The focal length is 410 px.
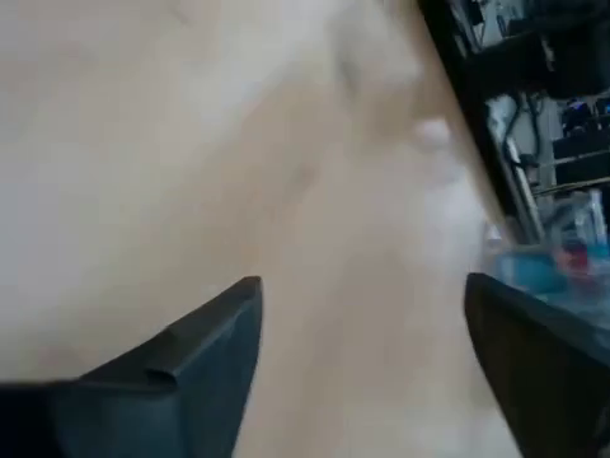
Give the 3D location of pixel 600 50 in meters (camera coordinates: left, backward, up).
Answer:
(-0.258, -0.350, 0.156)

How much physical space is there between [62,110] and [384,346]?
194 mm

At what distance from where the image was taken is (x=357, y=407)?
208 millimetres

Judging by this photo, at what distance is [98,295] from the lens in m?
0.118

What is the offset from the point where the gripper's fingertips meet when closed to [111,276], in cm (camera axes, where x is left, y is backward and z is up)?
(7.0, -1.3, 0.5)

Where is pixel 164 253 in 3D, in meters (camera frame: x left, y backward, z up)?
(0.046, -0.137, -0.008)

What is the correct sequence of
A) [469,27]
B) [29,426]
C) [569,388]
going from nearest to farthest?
[29,426] < [569,388] < [469,27]

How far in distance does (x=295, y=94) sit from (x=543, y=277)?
1.044 ft

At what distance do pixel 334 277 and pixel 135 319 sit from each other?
10.7cm

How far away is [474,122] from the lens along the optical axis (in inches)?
17.80

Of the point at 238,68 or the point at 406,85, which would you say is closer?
the point at 238,68

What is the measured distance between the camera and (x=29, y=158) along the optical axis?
110mm

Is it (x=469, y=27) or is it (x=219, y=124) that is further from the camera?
(x=469, y=27)

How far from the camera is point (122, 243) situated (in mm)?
126

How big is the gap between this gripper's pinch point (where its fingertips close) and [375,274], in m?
0.138

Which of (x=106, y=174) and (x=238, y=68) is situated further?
(x=238, y=68)

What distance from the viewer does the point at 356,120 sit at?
0.255 m

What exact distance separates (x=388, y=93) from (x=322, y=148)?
0.365 ft

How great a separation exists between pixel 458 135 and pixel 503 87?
66 mm

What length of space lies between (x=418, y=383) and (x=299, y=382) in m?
0.121

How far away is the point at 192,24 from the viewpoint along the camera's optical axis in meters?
0.162

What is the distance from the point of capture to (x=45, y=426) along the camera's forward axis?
0.037m

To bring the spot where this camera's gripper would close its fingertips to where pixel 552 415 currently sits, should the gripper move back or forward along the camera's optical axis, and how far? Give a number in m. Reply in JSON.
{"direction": "back", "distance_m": 0.038}

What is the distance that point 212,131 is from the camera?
162 mm

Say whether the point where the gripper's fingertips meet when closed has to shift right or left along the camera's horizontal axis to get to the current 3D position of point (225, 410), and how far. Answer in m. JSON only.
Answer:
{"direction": "left", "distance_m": 0.029}

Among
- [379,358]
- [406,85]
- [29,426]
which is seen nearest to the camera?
[29,426]

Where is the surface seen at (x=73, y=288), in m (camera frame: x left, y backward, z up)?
(0.063, -0.113, -0.016)
